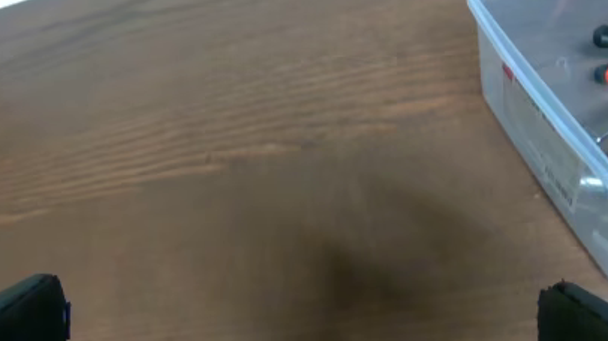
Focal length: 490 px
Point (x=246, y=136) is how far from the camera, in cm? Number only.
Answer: 39.9
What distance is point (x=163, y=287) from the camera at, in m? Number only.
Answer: 0.344
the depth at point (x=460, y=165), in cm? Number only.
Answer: 33.5
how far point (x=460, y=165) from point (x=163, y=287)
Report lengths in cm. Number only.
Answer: 22.2
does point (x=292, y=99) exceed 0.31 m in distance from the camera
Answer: Yes.
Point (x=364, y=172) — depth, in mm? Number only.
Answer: 352
